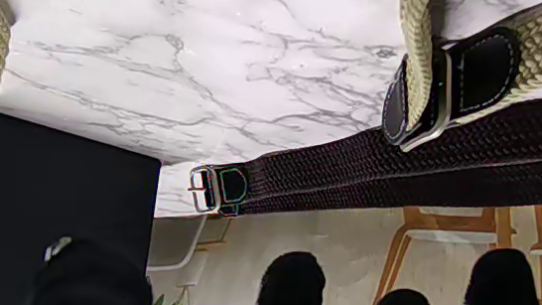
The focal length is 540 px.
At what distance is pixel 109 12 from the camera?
25.8 centimetres

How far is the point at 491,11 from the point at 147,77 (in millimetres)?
191

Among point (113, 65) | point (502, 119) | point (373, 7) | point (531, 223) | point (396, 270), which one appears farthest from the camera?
point (396, 270)

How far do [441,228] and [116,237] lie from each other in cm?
41.6

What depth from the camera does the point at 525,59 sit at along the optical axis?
0.656 feet

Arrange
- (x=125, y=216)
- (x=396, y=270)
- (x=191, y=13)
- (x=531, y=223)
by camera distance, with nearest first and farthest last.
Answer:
1. (x=191, y=13)
2. (x=125, y=216)
3. (x=531, y=223)
4. (x=396, y=270)

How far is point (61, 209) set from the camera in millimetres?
443

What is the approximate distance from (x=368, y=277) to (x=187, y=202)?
0.26m

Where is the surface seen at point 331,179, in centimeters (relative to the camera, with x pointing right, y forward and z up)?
(4.4, 38.7, -2.0)

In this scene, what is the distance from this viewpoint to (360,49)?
0.26 metres

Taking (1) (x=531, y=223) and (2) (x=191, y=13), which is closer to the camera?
(2) (x=191, y=13)

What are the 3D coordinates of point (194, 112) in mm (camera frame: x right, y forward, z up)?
(-48, 372, 25)

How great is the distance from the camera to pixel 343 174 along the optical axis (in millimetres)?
376

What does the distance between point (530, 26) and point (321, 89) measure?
0.13m

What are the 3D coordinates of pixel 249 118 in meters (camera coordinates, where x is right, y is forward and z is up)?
(-0.012, 0.367, 0.021)

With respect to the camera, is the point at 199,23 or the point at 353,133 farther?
the point at 353,133

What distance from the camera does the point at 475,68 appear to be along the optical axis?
22.3 cm

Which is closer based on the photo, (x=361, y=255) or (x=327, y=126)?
(x=327, y=126)

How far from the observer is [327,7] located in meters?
0.23

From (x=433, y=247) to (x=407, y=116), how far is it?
485 millimetres

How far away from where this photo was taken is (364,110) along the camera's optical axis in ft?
1.08

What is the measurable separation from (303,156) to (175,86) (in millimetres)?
121

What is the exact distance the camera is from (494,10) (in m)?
0.21
